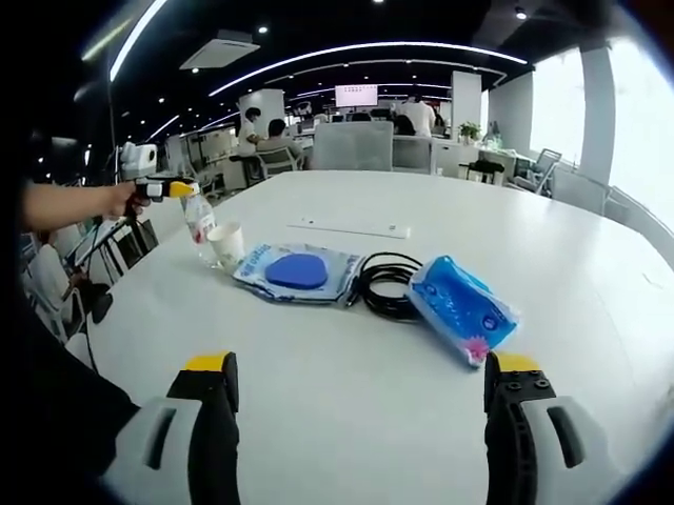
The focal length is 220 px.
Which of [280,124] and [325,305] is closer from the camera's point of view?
[325,305]

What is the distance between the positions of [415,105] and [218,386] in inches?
119.32

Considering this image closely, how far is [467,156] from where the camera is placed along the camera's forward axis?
2765mm

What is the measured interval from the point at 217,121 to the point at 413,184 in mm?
6515

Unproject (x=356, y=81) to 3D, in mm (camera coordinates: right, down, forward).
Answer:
(4, -4733, 4644)

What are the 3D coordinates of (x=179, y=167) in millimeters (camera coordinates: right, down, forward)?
(-4382, -2219, 3904)

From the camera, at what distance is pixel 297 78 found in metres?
4.439

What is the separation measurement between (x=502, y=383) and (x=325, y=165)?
51.14 inches

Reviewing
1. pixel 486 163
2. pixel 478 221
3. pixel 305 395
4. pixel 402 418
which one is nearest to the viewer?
pixel 402 418

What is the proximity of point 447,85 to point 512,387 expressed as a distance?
679.6cm

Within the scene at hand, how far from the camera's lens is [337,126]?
1.113 m

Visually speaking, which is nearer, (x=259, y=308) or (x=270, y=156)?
(x=259, y=308)

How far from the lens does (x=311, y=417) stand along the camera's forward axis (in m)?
0.185

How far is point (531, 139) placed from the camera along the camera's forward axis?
8.960 ft

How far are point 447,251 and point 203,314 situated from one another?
468mm

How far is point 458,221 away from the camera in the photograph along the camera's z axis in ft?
1.774

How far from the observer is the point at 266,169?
280.6 centimetres

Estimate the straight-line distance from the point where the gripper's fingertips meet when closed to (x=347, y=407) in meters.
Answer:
0.125

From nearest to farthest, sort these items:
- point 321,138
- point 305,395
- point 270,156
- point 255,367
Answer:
point 305,395 → point 255,367 → point 321,138 → point 270,156

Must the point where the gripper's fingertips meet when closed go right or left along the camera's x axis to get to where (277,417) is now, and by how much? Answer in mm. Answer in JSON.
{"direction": "left", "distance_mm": 95}

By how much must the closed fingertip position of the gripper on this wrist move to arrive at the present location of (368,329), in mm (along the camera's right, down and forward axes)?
(4, 40, 156)

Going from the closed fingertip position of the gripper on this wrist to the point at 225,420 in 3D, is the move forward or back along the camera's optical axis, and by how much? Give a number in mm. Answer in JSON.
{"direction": "back", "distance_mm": 73}

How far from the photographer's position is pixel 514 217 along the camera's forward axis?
0.575 meters

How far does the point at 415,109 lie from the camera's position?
7.426ft

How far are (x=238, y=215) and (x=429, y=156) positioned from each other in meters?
1.578

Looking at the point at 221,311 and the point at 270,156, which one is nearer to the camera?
the point at 221,311

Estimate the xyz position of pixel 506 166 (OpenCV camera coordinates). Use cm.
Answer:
(206.8, -125.1, 239.5)
